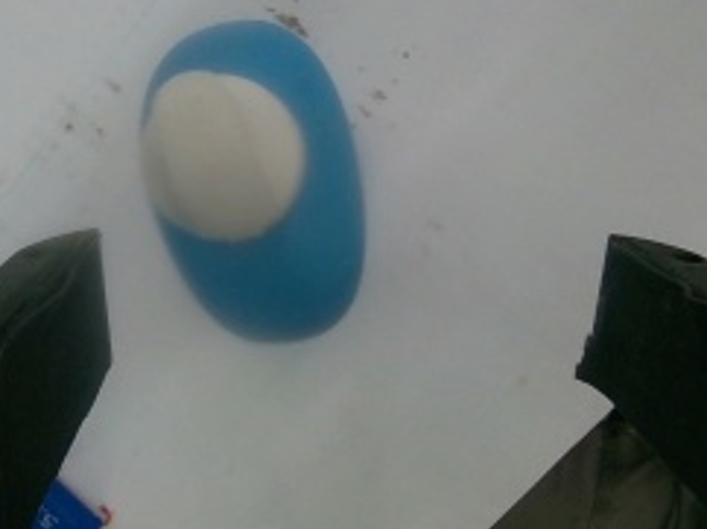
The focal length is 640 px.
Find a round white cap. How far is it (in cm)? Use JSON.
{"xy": [223, 156], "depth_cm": 12.1}
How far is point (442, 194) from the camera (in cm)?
30.8
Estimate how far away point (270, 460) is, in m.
0.326
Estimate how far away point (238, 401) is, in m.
0.326
